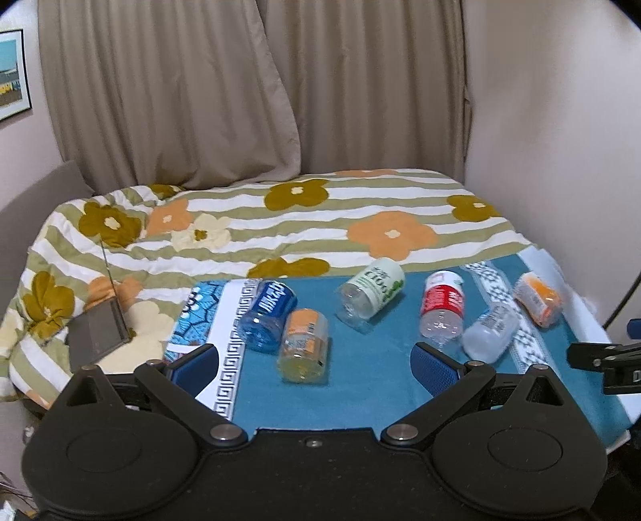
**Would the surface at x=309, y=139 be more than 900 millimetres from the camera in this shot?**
Yes.

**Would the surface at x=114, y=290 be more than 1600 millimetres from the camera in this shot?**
No.

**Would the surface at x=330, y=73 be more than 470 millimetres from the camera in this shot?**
Yes.

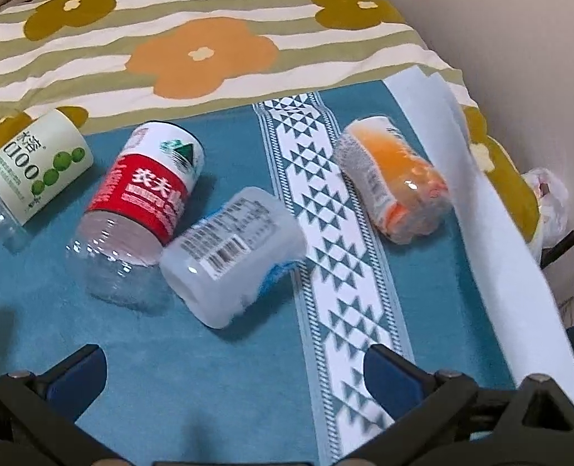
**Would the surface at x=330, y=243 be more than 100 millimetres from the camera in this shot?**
Yes.

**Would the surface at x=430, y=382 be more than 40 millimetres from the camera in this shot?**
Yes.

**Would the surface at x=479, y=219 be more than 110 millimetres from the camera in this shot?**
Yes.

